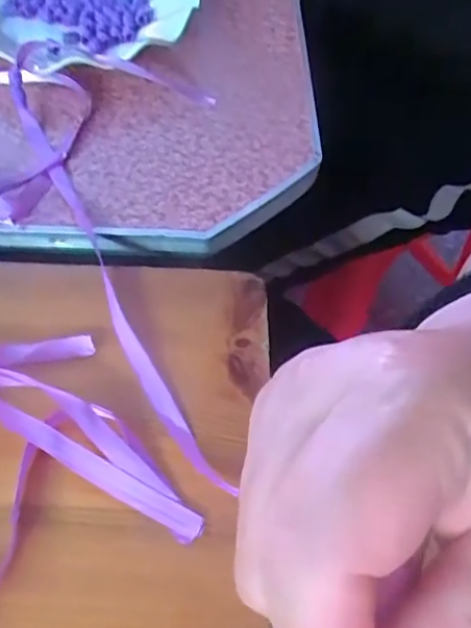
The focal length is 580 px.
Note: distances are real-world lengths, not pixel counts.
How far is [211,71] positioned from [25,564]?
0.33 meters

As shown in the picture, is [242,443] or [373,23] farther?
[373,23]

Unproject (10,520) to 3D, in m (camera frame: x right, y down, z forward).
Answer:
(-0.090, 0.083, 0.222)

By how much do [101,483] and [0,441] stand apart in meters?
0.05

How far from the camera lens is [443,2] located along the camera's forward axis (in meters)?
0.80

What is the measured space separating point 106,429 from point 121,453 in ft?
0.04

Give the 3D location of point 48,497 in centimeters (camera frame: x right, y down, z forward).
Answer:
(-7.6, 7.5, 22.8)

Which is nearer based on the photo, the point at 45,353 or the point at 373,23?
the point at 45,353

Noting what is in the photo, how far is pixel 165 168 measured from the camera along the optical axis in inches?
14.00

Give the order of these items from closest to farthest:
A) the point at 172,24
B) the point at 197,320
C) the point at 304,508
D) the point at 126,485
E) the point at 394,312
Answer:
the point at 304,508, the point at 126,485, the point at 197,320, the point at 172,24, the point at 394,312

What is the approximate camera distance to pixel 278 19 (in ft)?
1.51

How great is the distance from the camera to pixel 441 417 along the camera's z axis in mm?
103

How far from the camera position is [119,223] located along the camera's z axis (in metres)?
0.32

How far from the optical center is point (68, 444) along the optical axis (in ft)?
0.77

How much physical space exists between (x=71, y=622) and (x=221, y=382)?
117 millimetres

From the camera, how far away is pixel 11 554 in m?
0.21

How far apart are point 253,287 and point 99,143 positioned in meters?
0.15

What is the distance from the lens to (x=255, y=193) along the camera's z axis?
34.5 cm

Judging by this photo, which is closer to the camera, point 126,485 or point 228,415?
point 126,485

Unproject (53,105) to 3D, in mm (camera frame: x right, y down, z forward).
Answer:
(-122, -139, 391)

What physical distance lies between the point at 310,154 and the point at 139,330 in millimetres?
167

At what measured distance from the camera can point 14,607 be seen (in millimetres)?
203

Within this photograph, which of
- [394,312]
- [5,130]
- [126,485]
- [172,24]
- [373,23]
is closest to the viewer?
[126,485]
